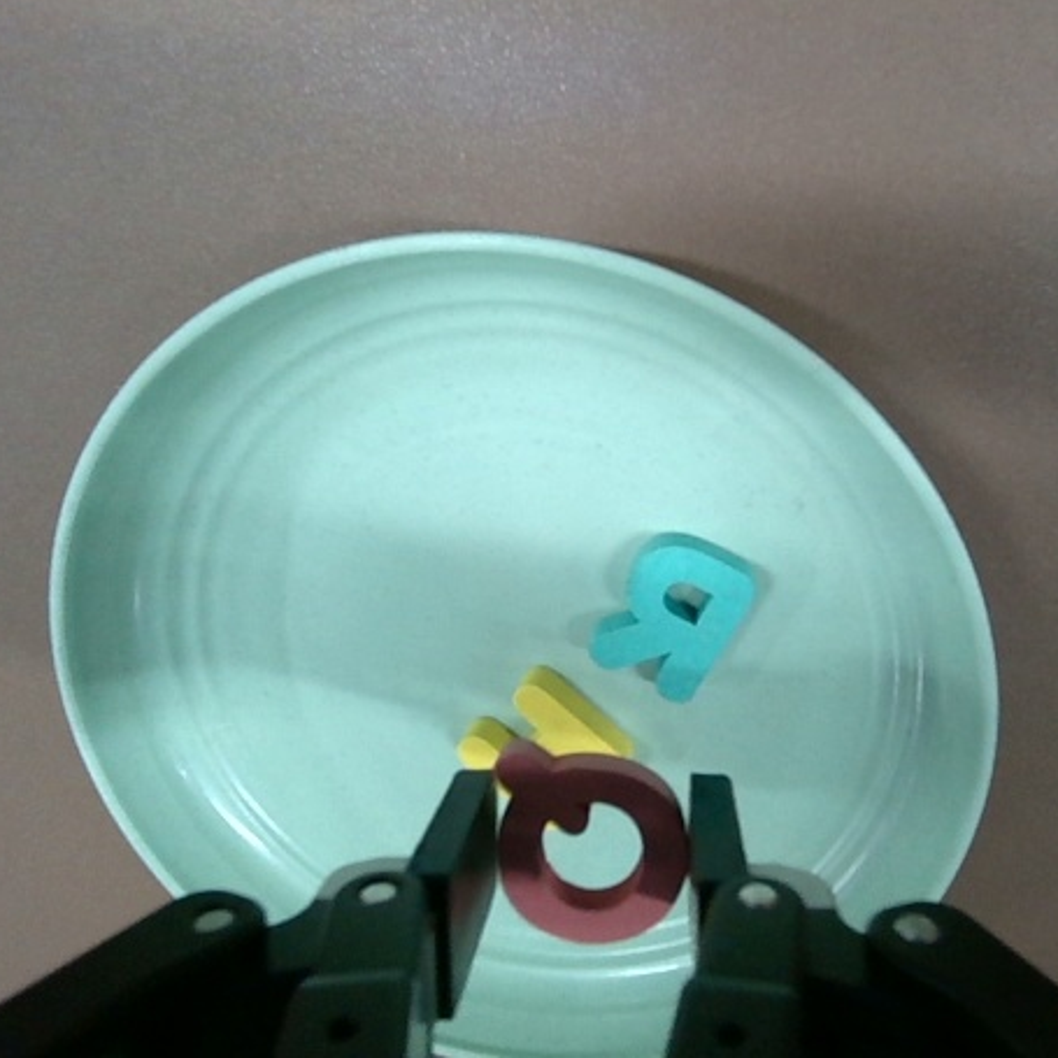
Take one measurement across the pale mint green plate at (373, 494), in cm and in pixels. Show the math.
Real size ~ 18.5 cm
Edge pixels: (54, 573), (975, 581)
Apparent size = sqrt((975 - 54)**2 + (581 - 573)**2) = 921 px
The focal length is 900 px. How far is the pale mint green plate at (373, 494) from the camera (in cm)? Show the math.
Distance from the camera = focal length * real size / apparent size = 900 * 18.5 / 921 = 18.1 cm
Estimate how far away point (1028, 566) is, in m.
0.192
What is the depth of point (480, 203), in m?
0.178
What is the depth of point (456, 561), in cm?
20.3
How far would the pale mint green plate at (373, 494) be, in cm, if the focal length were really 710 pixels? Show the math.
Distance from the camera = focal length * real size / apparent size = 710 * 18.5 / 921 = 14.3 cm
